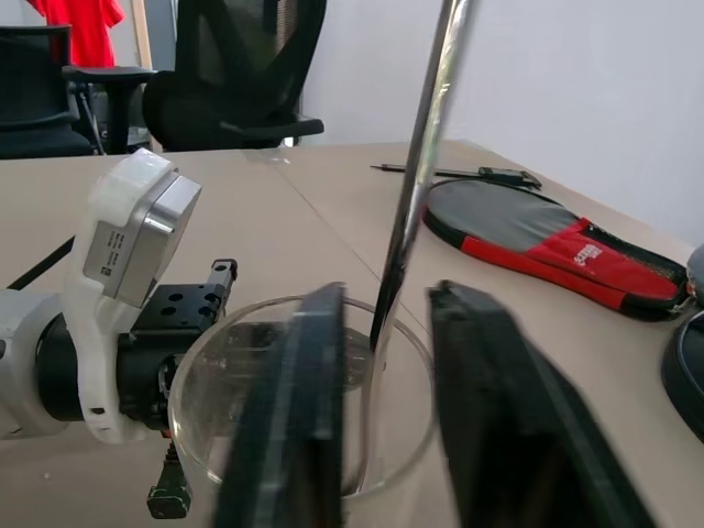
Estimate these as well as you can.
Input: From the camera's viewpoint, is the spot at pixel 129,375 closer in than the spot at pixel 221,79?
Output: Yes.
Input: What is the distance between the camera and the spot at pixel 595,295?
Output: About 37.6 cm.
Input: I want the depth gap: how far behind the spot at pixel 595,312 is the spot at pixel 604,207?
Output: by 23.3 cm
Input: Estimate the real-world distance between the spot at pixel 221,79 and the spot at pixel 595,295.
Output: I'd say 100.7 cm.
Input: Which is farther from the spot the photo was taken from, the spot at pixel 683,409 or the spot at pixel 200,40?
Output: I'd go with the spot at pixel 200,40.
